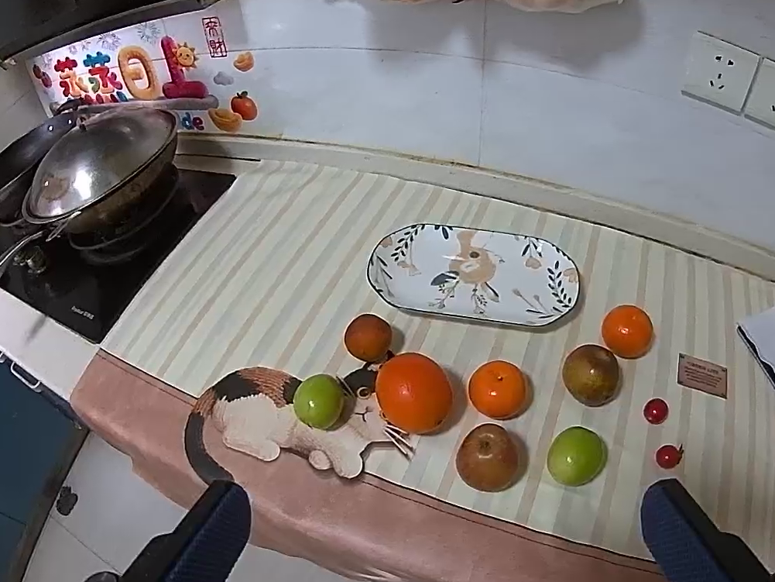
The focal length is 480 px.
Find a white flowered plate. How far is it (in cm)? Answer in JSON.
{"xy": [447, 270], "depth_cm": 65.1}
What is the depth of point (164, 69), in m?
0.71
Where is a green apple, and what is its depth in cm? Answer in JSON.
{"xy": [577, 452], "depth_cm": 45.8}
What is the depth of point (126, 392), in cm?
54.4
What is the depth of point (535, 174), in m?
0.70
